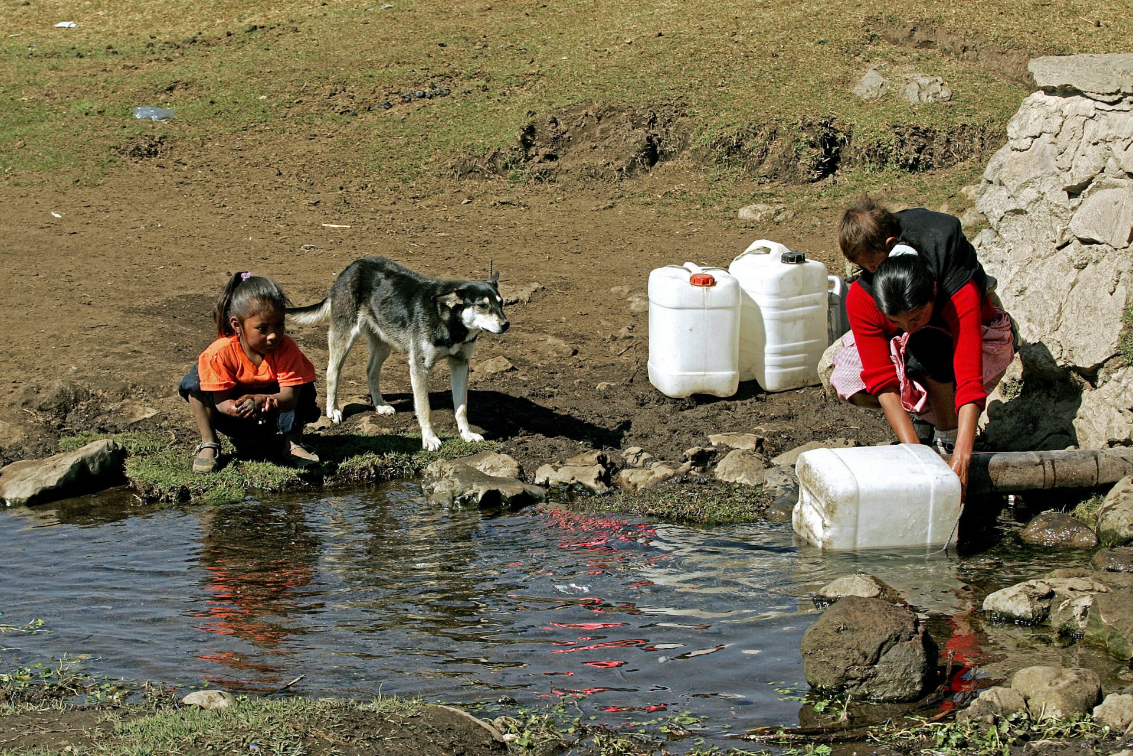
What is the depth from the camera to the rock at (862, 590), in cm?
494.9
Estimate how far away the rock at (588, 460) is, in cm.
728.5
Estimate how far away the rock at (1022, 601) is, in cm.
487.1
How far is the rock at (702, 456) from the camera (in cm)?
732.8
